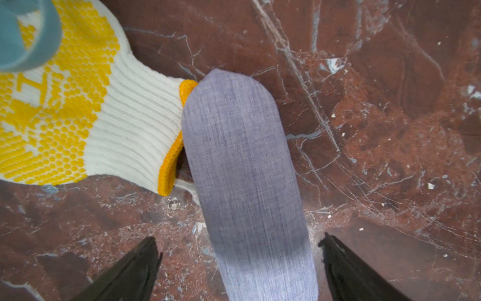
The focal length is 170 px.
how far do I still have to push forward to be even with the glove @ (78, 117)
Use centimeters. Tell me briefly. Answer: About 4.0 cm.
How much should the claw move across and up or down to aim at the glove @ (78, 117) in centimeters? Answer in a sentence. Answer: 10.1 cm to the left and 5.7 cm up should do it.
